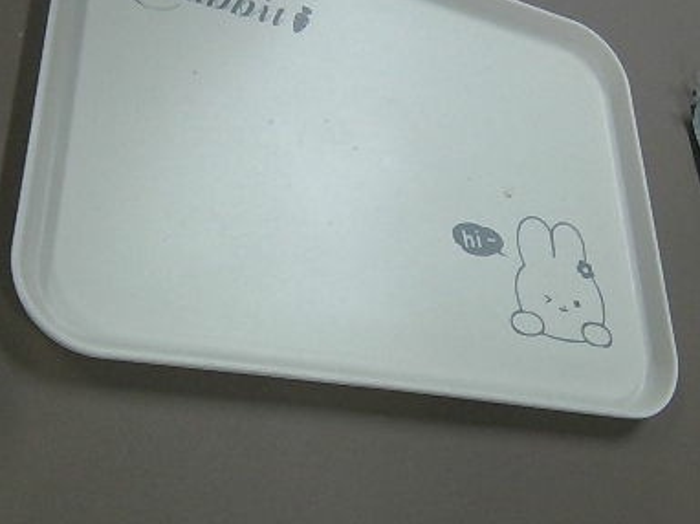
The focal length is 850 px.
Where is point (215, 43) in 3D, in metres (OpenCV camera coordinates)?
(-0.059, -0.096, 0.369)

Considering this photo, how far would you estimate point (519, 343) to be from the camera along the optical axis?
390mm

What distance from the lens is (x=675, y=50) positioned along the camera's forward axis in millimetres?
533

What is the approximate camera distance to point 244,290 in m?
0.334

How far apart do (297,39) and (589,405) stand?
0.698 ft

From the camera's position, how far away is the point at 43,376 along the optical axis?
28.8 cm

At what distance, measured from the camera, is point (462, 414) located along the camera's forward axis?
1.192 feet

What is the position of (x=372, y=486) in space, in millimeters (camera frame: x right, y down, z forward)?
(9, 87, 332)

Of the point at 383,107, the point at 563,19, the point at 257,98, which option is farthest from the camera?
the point at 563,19

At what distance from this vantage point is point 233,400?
0.317m

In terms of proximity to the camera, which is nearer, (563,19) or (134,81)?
(134,81)

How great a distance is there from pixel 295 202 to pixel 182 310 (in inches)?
2.83

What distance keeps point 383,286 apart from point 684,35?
0.306 m

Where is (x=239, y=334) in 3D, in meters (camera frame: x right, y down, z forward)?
(-0.043, 0.028, 0.326)

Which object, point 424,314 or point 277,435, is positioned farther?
point 424,314

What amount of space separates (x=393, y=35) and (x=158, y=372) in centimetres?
21.0

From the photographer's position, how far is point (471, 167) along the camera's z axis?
0.415 metres

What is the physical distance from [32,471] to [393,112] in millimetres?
226

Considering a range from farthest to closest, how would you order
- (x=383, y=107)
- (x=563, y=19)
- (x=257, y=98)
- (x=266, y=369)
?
(x=563, y=19) > (x=383, y=107) > (x=257, y=98) > (x=266, y=369)

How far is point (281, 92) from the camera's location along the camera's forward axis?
377 millimetres

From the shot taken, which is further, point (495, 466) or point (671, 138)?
point (671, 138)

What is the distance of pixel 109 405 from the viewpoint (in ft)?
0.967

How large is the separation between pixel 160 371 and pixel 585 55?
30.8 centimetres
